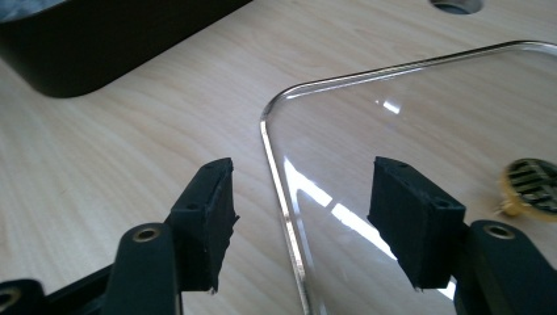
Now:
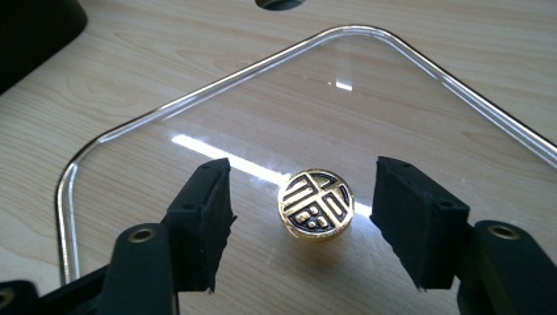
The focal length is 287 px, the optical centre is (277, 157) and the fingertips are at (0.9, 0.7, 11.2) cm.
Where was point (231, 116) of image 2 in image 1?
[415, 98]
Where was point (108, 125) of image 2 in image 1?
[297, 80]
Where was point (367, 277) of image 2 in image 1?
out of view
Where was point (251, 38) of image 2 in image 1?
[428, 34]
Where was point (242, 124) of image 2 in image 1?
[426, 107]
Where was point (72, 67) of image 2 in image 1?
[257, 22]
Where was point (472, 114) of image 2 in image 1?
out of view
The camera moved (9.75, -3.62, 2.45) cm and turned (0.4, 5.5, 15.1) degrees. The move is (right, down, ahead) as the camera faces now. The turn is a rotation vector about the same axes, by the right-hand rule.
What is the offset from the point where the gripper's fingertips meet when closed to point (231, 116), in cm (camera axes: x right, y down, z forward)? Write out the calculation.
Match in image 1: (415, 98)
Lens distortion: small
Without the rotation = (415, 98) rotated by (-0.4, -5.5, -15.1) degrees = (364, 73)
Parallax in x = 364 − 231 = 133 px
Pixels from centre = 364 − 277 = 87 px
Depth = (focal length × move right − pixels from centre × move ahead) / parallax = (287 × 9.75 − 87 × 2.45) / 133 = (2798.25 − 213.15) / 133 = 2585.1 / 133 = 19.4 cm
Right of the camera = (x − centre x) × depth / focal length = (231 − 277) × 19.4 / 287 = -3.1 cm
Down from the camera = (y − centre y) × depth / focal length = (116 − 157) × 19.4 / 287 = -2.8 cm
From the fingertips = (right, down, depth) − fingertips = (-3.1, -2.8, 19.4) − (0.9, 0.7, 11.2) = (-4.0, -3.5, 8.2) cm
Between the fingers? no
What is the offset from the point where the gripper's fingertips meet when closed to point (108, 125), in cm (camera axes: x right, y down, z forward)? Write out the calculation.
Match in image 1: (297, 80)
Lens distortion: small
Without the rotation = (297, 80) rotated by (-0.4, -5.5, -15.1) degrees = (249, 83)
Parallax in x = 249 − 108 = 141 px
Pixels from centre = 249 − 277 = -28 px
Depth = (focal length × move right − pixels from centre × move ahead) / parallax = (287 × 9.75 − (-28) × 2.45) / 141 = (2798.25 − (-68.6)) / 141 = 2866.85 / 141 = 20.3 cm
Right of the camera ≈ -12.1 cm
Down from the camera ≈ -2.3 cm
From the fingertips = (right, down, depth) − fingertips = (-12.1, -2.3, 20.3) − (0.9, 0.7, 11.2) = (-13.0, -3.0, 9.1) cm
Between the fingers? no
